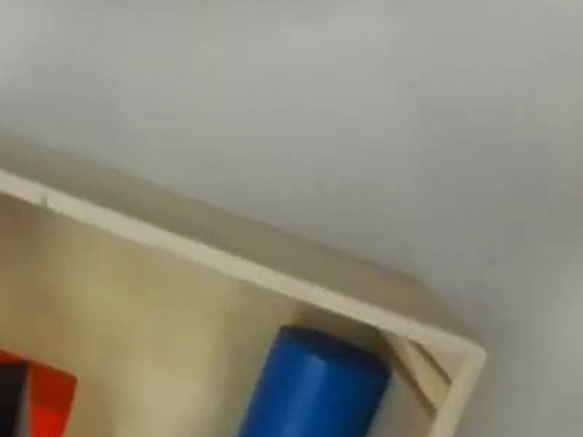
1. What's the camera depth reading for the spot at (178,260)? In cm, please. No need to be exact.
Around 29 cm
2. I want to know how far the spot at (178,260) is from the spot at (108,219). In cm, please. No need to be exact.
Around 6 cm
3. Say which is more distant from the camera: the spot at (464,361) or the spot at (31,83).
The spot at (31,83)
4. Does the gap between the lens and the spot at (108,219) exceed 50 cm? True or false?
False
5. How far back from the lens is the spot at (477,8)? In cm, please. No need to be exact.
Around 29 cm
